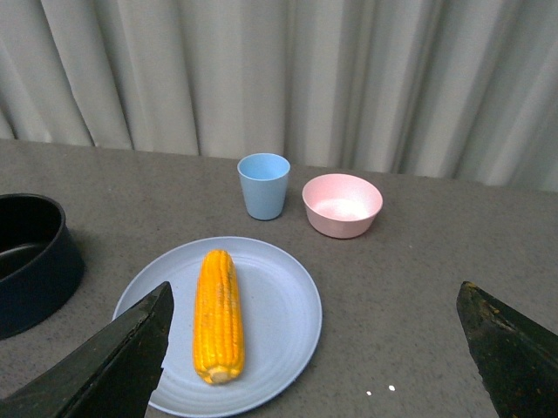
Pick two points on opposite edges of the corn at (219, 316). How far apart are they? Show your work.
Actual span ≈ 4.6 cm
Endpoints: (194, 316), (241, 316)
Apparent span = 241 − 194 = 47 px
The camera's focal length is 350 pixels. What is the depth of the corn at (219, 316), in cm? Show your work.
Distance = focal length × actual span ÷ apparent span = 350 × 4.6 ÷ 47 = 34.3 cm
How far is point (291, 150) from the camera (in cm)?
69.2
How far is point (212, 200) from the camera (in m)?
0.582
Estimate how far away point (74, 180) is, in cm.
62.6
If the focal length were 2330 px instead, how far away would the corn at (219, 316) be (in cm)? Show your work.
Distance = focal length × actual span ÷ apparent span = 2330 × 4.6 ÷ 47 = 228.0 cm
